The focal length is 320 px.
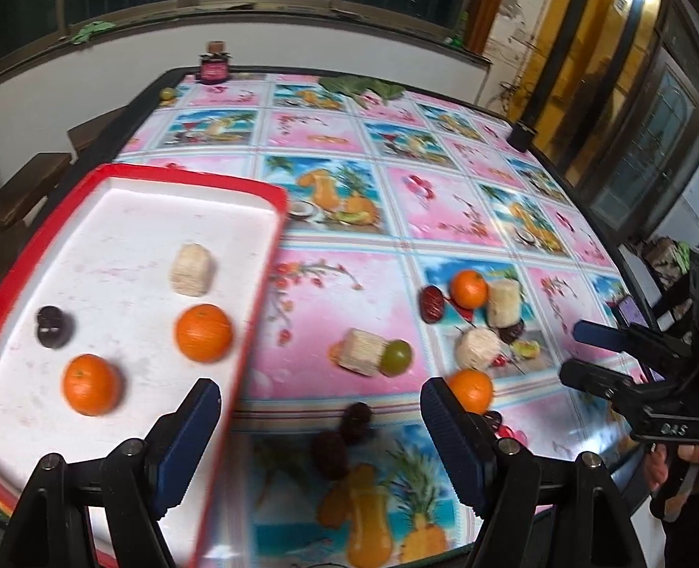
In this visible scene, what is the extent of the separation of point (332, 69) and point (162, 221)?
1.271 metres

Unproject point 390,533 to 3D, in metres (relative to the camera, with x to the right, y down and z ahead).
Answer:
(0.028, 0.146, 0.143)

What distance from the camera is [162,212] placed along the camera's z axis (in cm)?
24.8

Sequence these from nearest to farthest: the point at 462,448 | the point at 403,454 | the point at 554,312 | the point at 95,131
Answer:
the point at 462,448, the point at 403,454, the point at 554,312, the point at 95,131

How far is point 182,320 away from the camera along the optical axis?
0.164 meters

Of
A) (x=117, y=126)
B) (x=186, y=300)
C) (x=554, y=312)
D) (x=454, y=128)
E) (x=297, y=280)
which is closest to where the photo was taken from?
(x=186, y=300)

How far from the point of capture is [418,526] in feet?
0.486

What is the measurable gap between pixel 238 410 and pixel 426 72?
156.2 cm

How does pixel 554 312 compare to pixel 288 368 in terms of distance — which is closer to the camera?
pixel 288 368

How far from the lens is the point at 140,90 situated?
963mm

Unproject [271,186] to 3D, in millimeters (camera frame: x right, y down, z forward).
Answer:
(-67, -86, 263)

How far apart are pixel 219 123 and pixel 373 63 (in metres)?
1.122

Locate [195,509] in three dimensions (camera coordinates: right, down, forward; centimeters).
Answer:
(-8.1, 12.3, 12.5)

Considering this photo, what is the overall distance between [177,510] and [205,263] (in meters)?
0.161

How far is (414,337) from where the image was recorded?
0.236 m

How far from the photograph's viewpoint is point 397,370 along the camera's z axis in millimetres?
200

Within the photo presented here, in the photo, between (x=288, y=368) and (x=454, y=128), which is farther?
(x=454, y=128)

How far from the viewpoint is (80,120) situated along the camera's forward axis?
926 millimetres

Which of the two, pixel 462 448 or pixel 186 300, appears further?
pixel 186 300

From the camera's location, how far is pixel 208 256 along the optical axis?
0.673 feet

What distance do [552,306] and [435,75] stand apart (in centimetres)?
138.8

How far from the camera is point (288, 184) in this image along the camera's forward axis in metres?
0.317

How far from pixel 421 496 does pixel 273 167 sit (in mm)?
339
